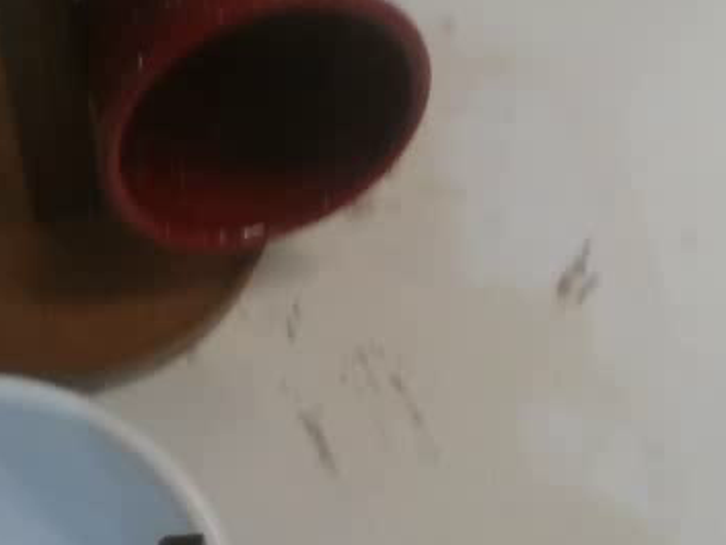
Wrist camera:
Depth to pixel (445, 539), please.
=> 0.395 meters
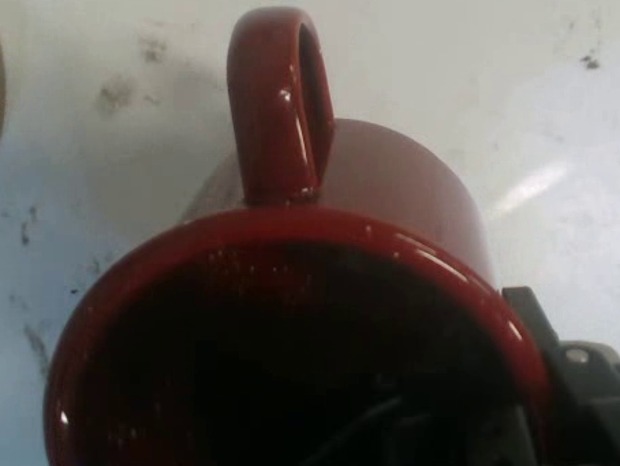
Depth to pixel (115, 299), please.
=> 0.137 meters
